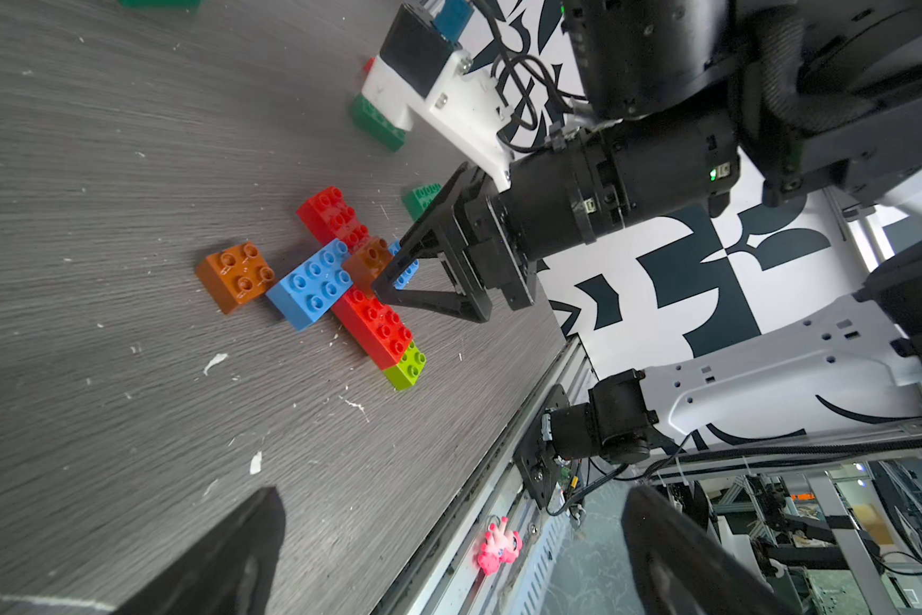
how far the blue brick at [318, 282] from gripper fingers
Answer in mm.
183

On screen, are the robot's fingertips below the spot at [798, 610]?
no

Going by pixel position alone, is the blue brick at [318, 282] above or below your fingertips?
above

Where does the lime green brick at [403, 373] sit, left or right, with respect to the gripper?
left

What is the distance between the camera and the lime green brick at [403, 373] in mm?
294

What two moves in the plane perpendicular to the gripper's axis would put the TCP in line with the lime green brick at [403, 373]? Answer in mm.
left 35 and down 91

